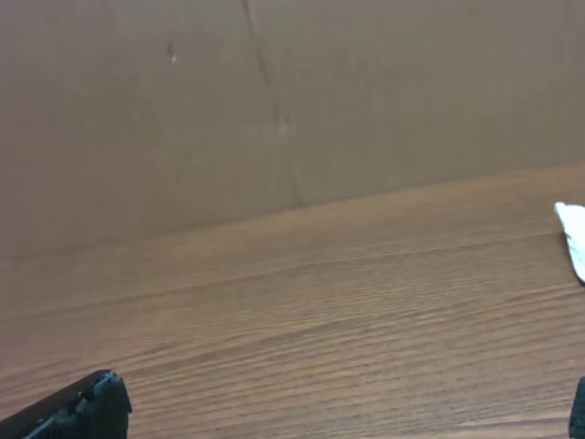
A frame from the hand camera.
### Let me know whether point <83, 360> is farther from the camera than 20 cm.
Yes

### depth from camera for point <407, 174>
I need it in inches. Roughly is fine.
Around 24 in.

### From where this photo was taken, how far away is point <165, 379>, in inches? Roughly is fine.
16 in from the camera.

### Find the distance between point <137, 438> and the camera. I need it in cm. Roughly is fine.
Roughly 36 cm from the viewpoint.

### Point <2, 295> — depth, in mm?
646 mm.

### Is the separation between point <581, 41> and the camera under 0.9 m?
Yes

